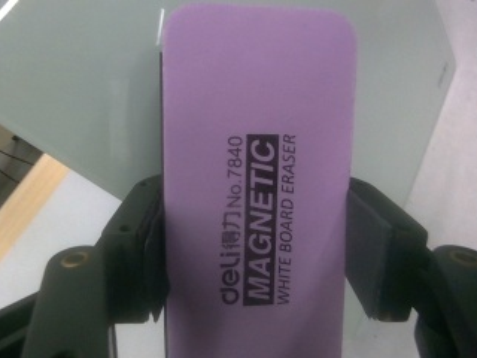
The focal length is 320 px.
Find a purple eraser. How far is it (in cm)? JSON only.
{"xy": [260, 63], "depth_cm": 8.2}
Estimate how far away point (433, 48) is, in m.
0.215
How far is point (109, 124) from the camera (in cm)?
9.6
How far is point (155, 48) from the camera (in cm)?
9.9
